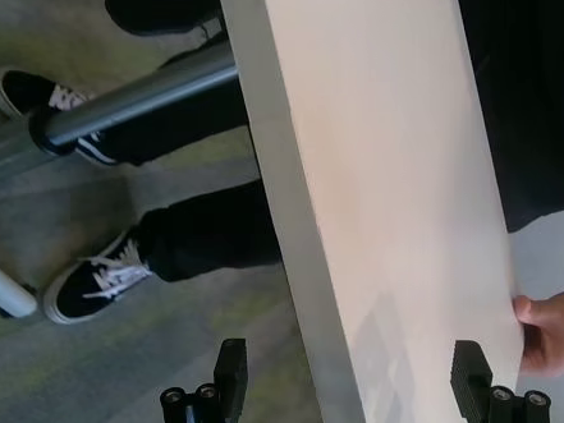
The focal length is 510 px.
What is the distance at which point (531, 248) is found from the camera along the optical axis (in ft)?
4.048

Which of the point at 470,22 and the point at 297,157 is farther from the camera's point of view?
the point at 470,22

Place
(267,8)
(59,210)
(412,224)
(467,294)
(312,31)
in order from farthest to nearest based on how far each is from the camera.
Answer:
(59,210), (467,294), (412,224), (312,31), (267,8)

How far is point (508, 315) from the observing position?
1.350ft

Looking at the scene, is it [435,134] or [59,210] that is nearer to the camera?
[435,134]

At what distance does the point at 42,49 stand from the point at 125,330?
0.584 m

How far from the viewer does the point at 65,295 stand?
921 mm

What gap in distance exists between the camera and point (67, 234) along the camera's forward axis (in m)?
0.989

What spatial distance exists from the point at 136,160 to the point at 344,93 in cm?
85.9

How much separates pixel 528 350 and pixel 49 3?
1.067 meters

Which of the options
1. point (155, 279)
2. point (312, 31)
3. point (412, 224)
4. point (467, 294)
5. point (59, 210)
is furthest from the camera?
point (155, 279)

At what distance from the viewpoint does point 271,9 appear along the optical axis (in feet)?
0.520

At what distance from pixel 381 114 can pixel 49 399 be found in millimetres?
889

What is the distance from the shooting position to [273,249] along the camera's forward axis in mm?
853

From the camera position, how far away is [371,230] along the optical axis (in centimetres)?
19.4

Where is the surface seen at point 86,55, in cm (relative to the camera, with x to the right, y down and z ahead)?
(-41.4, -33.2, 110.1)

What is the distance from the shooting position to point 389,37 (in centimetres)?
26.3

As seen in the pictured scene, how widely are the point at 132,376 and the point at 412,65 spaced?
954mm

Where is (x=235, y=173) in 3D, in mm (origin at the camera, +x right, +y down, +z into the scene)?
(-131, -111, 1484)

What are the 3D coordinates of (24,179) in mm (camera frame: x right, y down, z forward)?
(-463, -58, 939)

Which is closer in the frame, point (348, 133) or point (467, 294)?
point (348, 133)

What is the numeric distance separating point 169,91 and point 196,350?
3.013 feet

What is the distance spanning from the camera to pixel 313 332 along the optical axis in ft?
0.542
